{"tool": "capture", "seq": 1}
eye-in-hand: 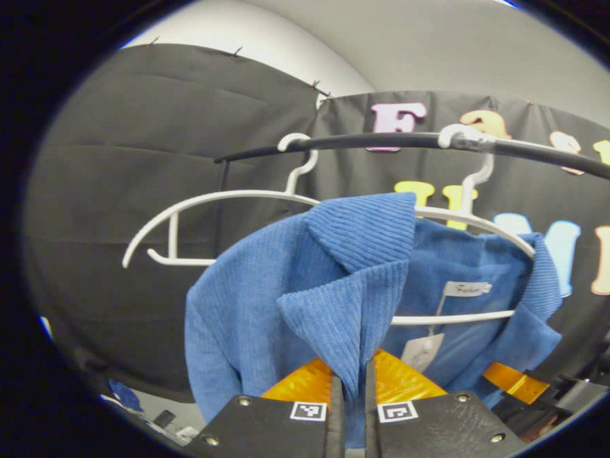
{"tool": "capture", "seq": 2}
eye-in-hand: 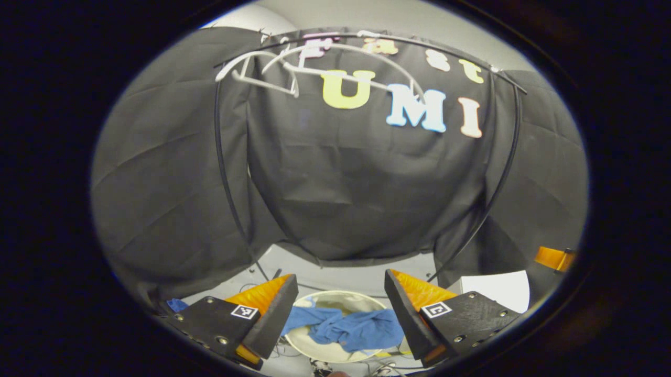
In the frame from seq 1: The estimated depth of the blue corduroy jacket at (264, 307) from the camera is 13.6 cm.
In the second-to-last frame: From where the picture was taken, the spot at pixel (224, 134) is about 90.0 cm away.
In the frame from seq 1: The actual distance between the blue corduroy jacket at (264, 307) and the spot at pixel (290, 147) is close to 23.0 cm.
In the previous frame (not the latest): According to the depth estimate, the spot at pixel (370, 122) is 90.5 cm from the camera.
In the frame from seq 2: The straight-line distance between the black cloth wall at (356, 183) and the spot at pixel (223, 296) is 137.8 cm.
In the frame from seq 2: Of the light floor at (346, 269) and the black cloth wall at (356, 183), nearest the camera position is the black cloth wall.
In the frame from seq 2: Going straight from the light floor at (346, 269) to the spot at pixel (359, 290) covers 23.0 cm.
